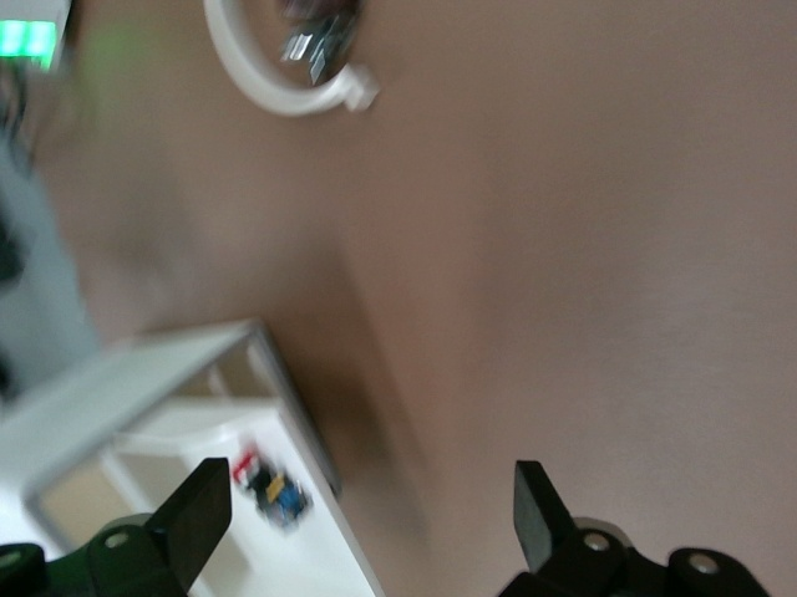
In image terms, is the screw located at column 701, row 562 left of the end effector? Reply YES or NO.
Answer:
NO.
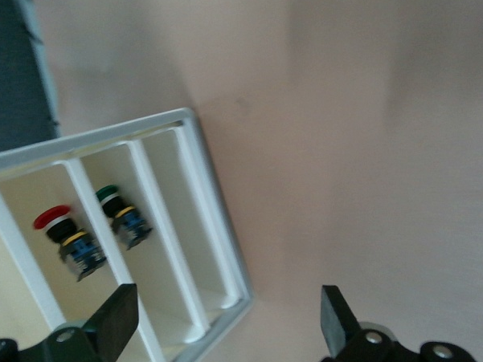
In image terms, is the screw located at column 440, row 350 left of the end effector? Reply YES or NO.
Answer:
NO.
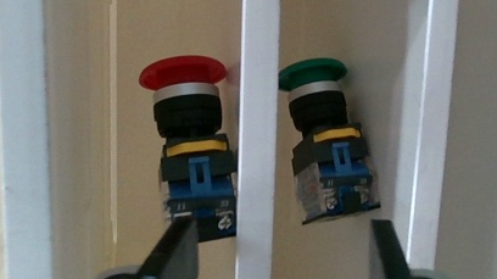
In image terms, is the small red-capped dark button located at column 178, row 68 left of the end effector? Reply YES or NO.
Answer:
YES.
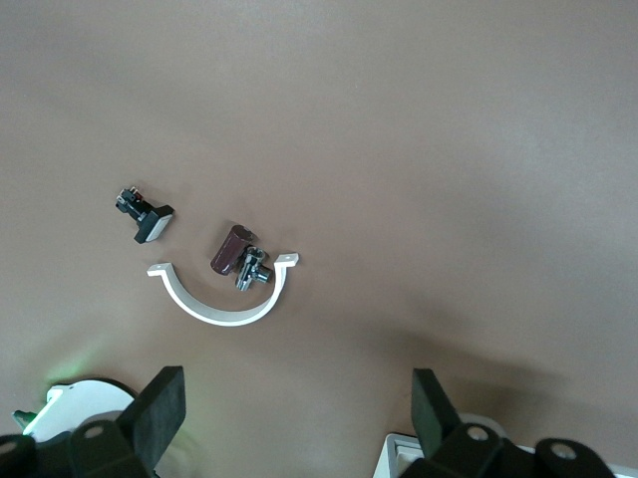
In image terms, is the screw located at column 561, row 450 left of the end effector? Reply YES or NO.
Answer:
NO.
